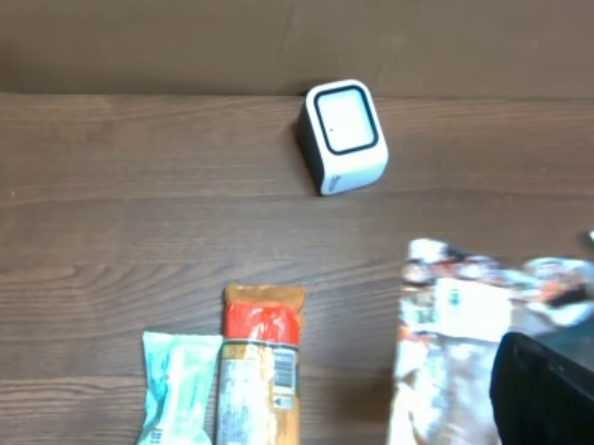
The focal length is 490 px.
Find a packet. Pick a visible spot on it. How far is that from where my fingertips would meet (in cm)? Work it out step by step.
Where the fingertips would meet: at (227, 359), depth ≈ 9.5 cm
Packet: at (260, 396), depth ≈ 49.9 cm
Forward = object depth - fingertip depth = 49.9 - 9.5 = 40.4 cm
Right of the fingertips ≈ 3.0 cm
Down from the fingertips ≈ 18.1 cm
Straight-line distance = √(forward² + right² + down²) = √(40.4² + 3.0² + 18.1²) = 44.4 cm
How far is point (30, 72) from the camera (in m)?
0.665
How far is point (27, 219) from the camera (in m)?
0.593
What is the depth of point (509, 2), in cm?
59.1
